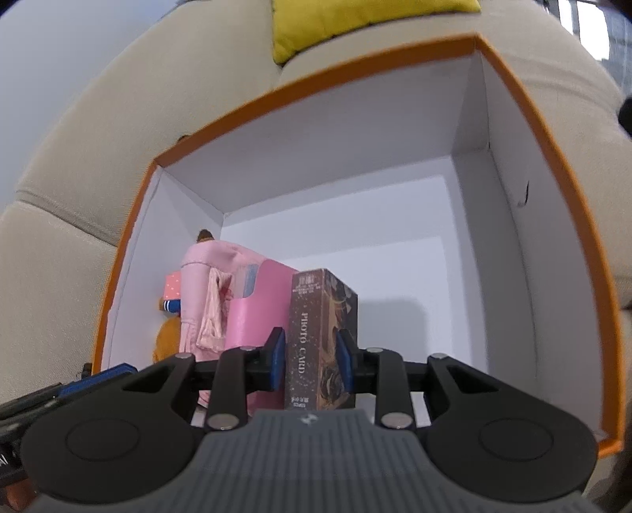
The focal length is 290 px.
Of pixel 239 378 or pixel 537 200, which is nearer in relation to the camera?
pixel 239 378

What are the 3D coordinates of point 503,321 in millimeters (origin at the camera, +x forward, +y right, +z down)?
(165, 129, 35)

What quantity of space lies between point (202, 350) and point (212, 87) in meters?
0.47

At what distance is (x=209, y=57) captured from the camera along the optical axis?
43.2cm

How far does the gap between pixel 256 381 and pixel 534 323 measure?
176 mm

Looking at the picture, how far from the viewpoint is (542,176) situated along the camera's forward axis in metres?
0.10

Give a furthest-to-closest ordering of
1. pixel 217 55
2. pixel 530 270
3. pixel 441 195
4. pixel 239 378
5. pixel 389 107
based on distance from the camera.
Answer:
pixel 217 55, pixel 441 195, pixel 389 107, pixel 530 270, pixel 239 378

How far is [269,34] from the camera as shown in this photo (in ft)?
1.71

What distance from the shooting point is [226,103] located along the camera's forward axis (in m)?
0.46

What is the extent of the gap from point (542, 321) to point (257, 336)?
0.17 m

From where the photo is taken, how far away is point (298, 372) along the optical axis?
135mm

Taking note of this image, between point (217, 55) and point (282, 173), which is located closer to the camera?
point (282, 173)

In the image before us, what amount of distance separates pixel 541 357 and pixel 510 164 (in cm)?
12.1

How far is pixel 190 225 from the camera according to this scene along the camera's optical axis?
29.0 cm

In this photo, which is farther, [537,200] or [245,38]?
[245,38]

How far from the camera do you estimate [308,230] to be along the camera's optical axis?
0.895 ft

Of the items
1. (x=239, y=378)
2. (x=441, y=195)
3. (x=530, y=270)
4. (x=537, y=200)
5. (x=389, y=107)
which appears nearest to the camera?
(x=239, y=378)

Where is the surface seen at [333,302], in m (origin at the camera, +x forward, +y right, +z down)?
(0.161, 0.012, 0.019)

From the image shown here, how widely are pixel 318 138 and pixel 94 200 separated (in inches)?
12.42

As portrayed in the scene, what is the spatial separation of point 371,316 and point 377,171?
5.26 inches

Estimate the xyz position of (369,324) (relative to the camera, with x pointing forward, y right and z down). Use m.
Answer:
(0.212, 0.043, 0.042)

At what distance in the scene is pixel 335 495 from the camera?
0.125 ft

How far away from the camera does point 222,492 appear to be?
0.122 feet
